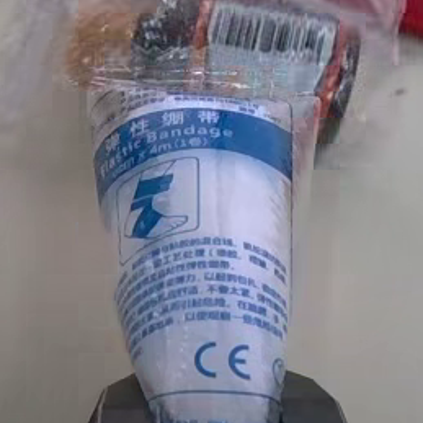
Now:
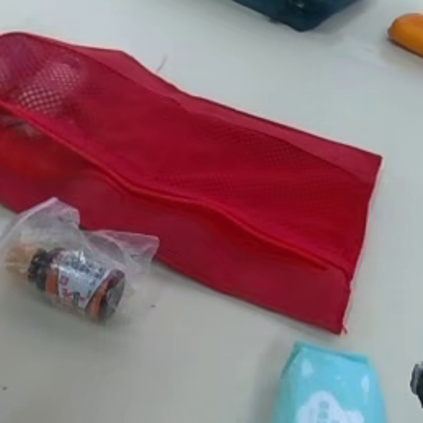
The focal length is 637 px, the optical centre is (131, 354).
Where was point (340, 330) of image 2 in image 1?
out of view
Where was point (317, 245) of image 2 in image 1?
out of view
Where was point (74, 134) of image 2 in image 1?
out of view
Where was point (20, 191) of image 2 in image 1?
out of view
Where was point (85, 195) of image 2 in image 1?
out of view
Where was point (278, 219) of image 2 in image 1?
out of view
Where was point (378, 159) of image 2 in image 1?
out of view
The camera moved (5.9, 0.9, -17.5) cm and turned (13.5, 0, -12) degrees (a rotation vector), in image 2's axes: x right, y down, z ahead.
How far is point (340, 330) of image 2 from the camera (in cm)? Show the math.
Match in image 1: out of view, so can't triangulate
Depth ≈ 34.1 cm
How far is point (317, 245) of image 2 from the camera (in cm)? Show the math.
Match in image 1: out of view, so can't triangulate
Depth ≈ 38.1 cm
